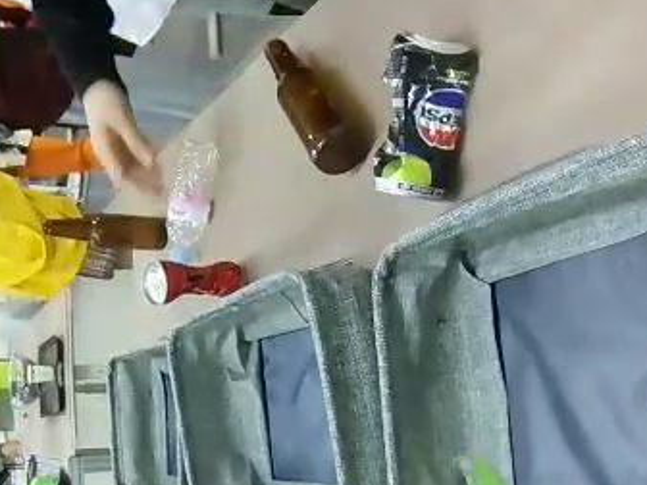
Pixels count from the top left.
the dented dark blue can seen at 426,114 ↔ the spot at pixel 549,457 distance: 26.5 cm
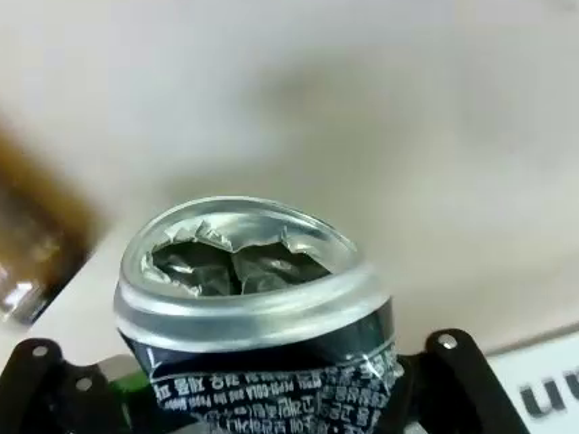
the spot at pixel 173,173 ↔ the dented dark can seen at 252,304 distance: 11.9 cm
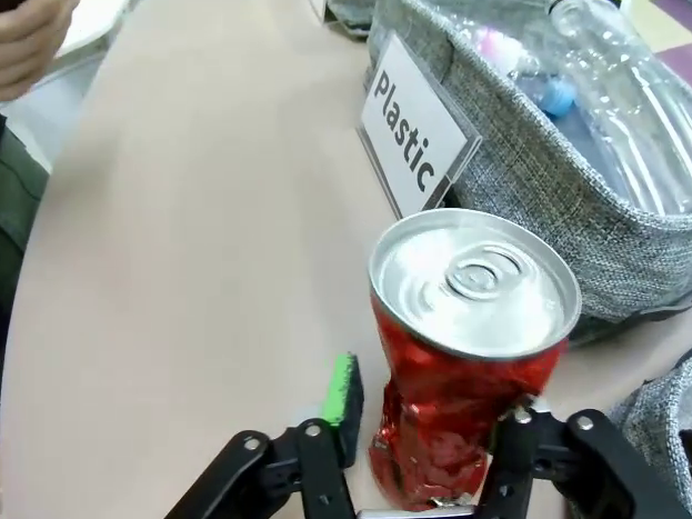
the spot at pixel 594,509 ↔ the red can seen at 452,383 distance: 5.1 cm
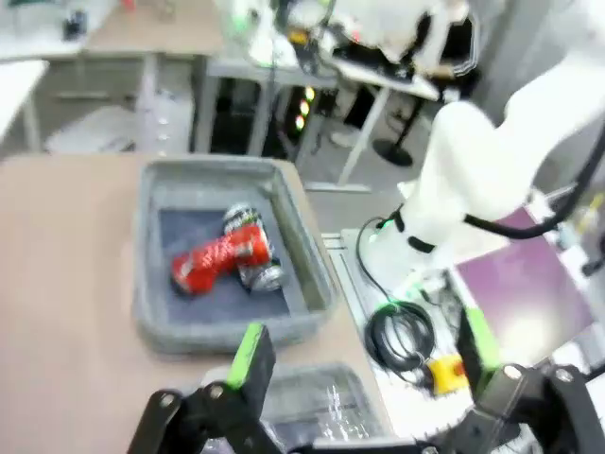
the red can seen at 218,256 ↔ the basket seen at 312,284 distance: 13.0 cm
